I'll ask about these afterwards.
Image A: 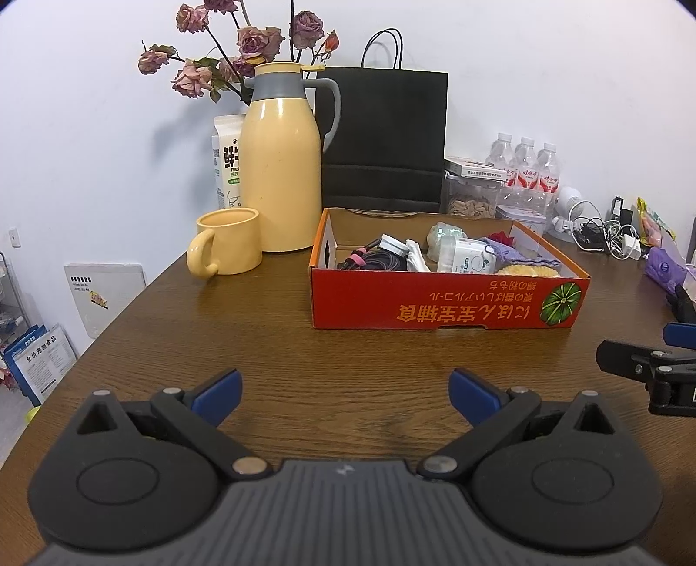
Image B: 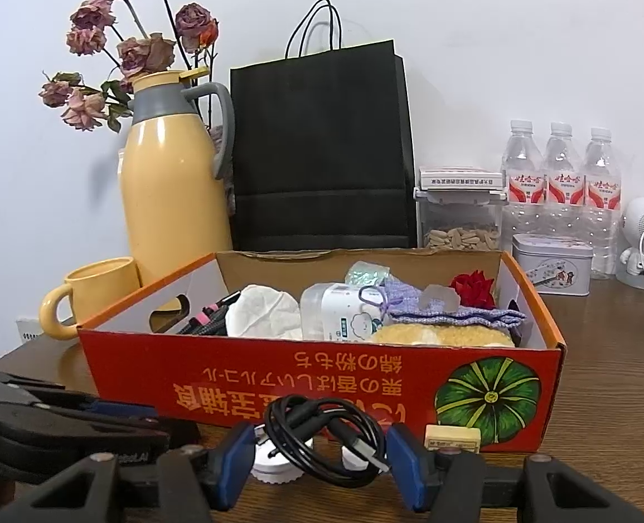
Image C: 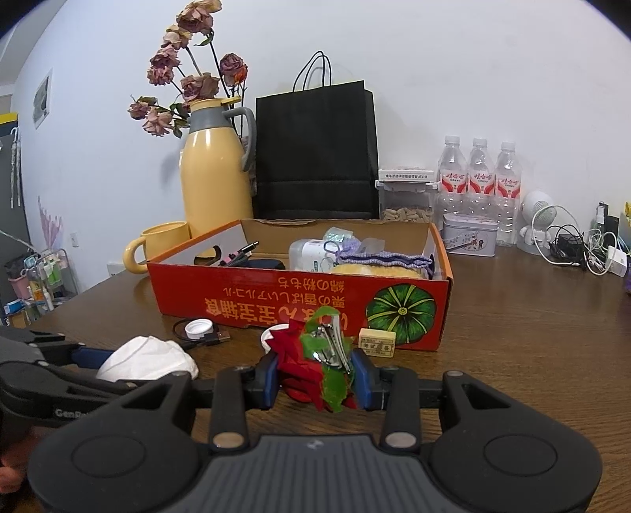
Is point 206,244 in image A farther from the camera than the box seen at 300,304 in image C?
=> yes
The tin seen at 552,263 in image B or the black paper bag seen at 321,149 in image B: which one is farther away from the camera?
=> black paper bag
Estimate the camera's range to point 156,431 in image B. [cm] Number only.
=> 16.0
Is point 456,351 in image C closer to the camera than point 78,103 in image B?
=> yes
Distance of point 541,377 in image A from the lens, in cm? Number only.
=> 27.0
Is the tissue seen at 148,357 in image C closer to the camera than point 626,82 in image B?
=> yes
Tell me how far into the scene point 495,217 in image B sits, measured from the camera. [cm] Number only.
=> 48.3
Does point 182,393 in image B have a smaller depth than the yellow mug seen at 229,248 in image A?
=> yes
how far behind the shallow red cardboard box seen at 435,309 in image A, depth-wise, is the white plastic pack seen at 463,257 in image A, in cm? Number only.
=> 6.6
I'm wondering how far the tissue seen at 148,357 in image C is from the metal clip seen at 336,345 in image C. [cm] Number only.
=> 16.2
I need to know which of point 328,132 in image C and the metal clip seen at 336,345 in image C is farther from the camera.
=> point 328,132 in image C
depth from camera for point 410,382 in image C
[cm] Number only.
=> 8.6
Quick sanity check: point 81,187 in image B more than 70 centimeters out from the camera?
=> yes
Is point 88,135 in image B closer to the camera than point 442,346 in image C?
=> no
